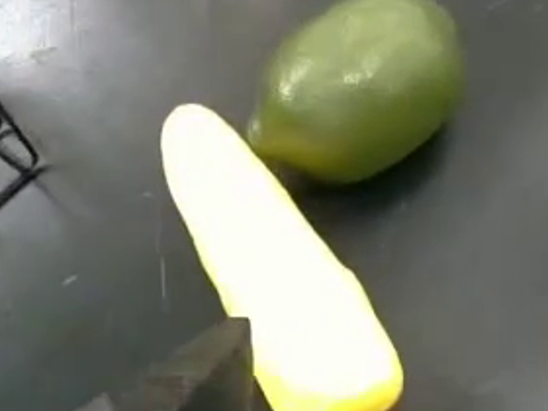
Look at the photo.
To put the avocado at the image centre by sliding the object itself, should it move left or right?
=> left
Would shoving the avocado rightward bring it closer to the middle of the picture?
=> no
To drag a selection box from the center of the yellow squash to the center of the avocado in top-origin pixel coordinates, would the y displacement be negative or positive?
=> negative
